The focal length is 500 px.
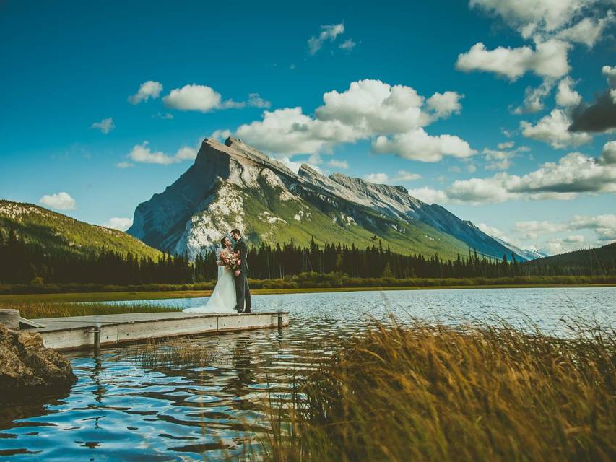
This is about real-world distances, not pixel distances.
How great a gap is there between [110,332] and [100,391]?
754 centimetres

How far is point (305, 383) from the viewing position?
7448 millimetres

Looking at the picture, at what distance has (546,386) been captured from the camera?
4.58m

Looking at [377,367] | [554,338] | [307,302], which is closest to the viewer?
[377,367]

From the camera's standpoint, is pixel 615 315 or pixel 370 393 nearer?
pixel 370 393

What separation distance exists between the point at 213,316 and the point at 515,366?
685 inches

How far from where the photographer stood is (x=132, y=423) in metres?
8.46

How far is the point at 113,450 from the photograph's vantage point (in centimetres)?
710

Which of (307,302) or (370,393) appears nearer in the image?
(370,393)

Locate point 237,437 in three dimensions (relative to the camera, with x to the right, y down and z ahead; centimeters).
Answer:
(-105, 310, 745)

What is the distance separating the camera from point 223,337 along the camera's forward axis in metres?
20.8

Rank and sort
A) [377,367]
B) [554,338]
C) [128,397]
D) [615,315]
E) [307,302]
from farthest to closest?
[307,302] → [615,315] → [128,397] → [554,338] → [377,367]

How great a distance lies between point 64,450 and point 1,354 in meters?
4.72

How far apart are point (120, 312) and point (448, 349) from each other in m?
26.4

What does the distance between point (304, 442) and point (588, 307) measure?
35637mm

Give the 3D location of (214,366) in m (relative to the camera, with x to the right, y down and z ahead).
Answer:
(-2.55, 3.72, 13.66)

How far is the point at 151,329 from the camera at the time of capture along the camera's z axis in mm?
19635

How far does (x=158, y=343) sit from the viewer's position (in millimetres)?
18441

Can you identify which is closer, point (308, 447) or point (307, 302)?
point (308, 447)

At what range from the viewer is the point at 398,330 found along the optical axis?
24.4 feet

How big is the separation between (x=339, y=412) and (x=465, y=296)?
60142 millimetres

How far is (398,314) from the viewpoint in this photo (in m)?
33.3

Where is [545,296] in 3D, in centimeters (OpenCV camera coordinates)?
(2777, 767, 5789)
